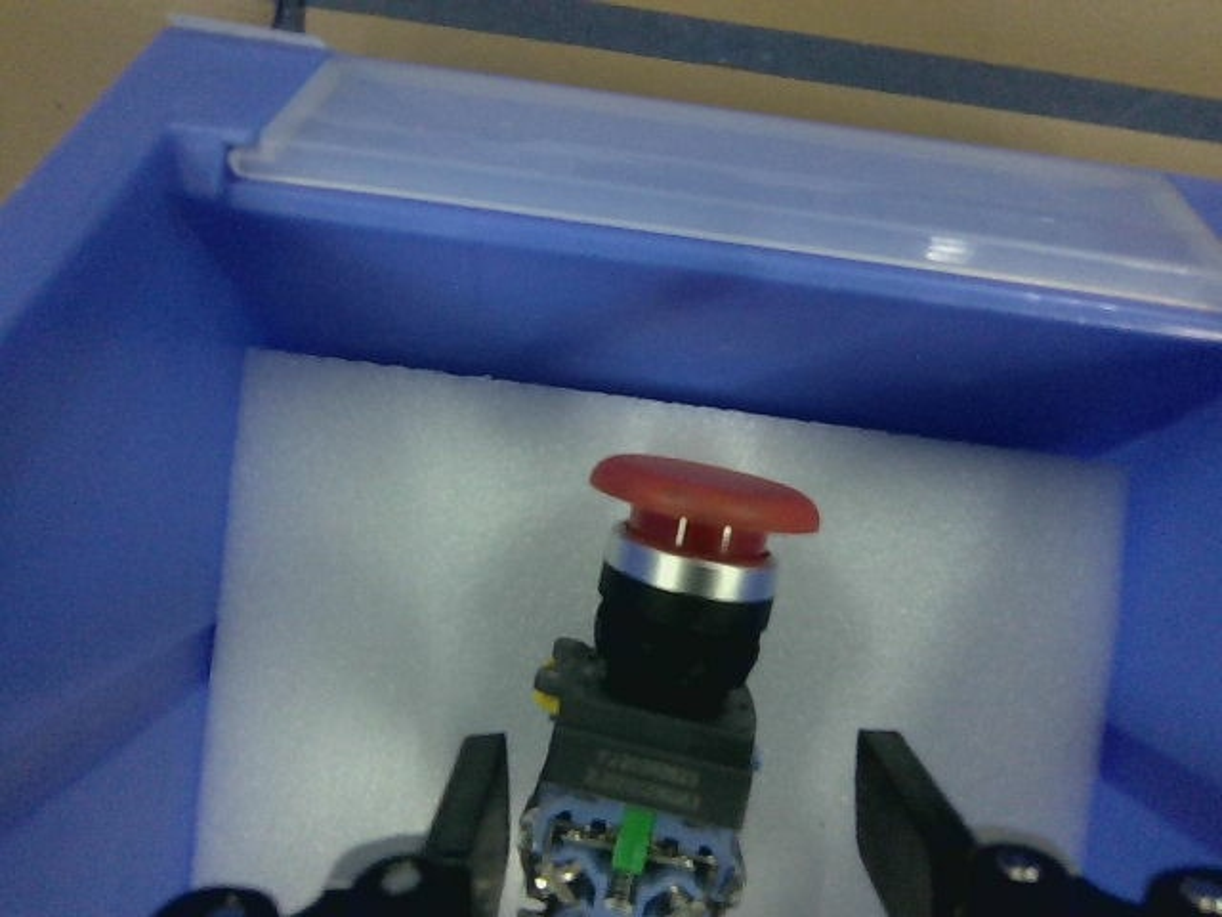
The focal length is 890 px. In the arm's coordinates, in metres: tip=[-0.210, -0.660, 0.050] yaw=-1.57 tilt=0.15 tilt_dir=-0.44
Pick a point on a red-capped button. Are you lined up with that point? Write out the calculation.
Red-capped button: pixel (694, 507)
Spot straight below the gripper: (680, 778)
Error right in the image ≈ 0.000 m
Error up in the image ≈ 0.050 m
Image right, in the arm's axes = (cos(yaw), sin(yaw)) = (cos(-1.57), sin(-1.57)) = (0.001, -1.000)
Image up, in the arm's axes = (-sin(yaw), cos(yaw)) = (1.000, 0.001)
Move = error right × image right + error up × image up = 0.000 × (0.001, -1.000) + 0.050 × (1.000, 0.001) = (0.050, 0.000) m
New position = tip + move = (-0.210, -0.660) + (0.050, 0.000) = (-0.160, -0.660) m
Length of the move = √(0.050² + 0.000²) = 0.050 m
Lined up (within 0.02 m)? 0.050 ≥ 0.02, so no
